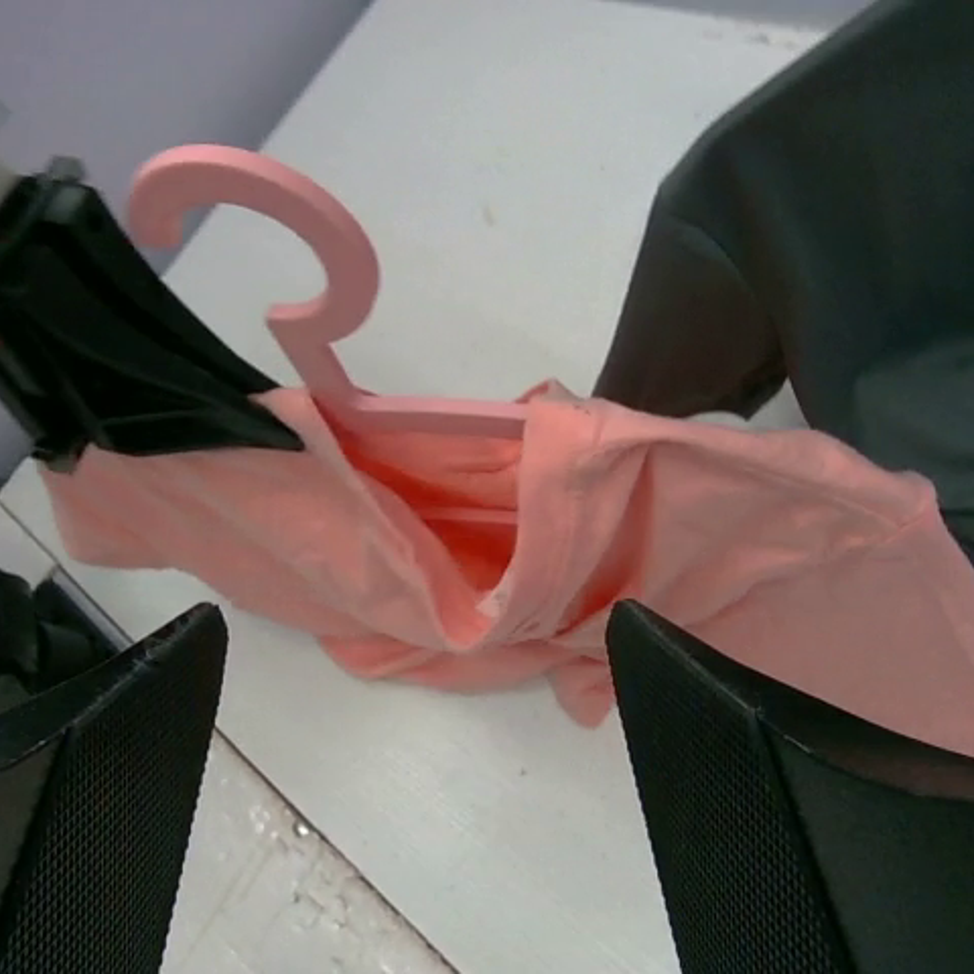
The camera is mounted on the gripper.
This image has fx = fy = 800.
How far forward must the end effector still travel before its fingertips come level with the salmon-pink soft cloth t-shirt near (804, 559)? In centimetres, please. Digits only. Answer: 9.6
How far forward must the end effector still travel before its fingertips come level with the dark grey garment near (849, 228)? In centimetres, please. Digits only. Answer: 23.2
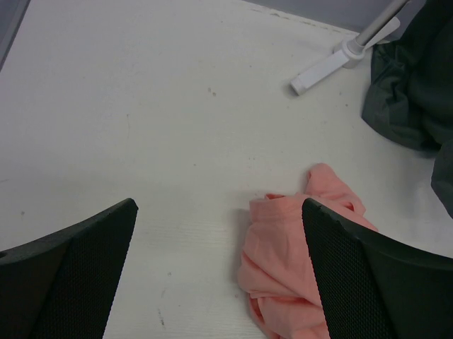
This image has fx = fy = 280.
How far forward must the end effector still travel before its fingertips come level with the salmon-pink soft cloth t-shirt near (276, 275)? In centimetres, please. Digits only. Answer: 3.9
